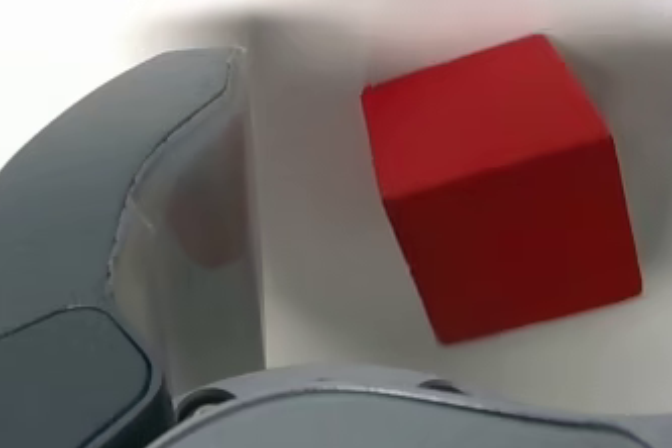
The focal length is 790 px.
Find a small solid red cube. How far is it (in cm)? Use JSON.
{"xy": [495, 162], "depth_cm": 13.3}
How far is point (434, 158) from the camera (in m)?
0.140
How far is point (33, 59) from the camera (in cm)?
16.9
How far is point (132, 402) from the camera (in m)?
0.068
